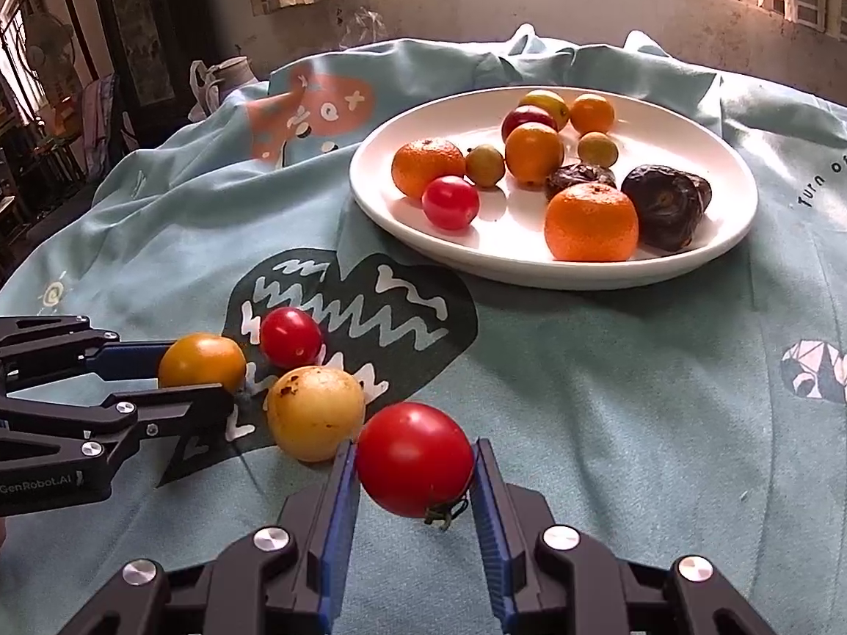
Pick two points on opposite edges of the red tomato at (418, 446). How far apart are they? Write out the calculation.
Real size: about 2.9 cm
Endpoints: (399, 516), (429, 406)
Size in the image = sqrt((429 - 399)^2 + (516 - 406)^2) = 114 px
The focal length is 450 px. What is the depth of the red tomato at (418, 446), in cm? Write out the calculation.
Distance from the camera = focal length * real size / size in the image = 450 * 2.9 / 114 = 11.4 cm
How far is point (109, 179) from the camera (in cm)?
43.6
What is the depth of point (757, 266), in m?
0.187
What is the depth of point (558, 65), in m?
0.343
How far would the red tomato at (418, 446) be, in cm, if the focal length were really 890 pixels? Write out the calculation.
Distance from the camera = focal length * real size / size in the image = 890 * 2.9 / 114 = 22.6 cm
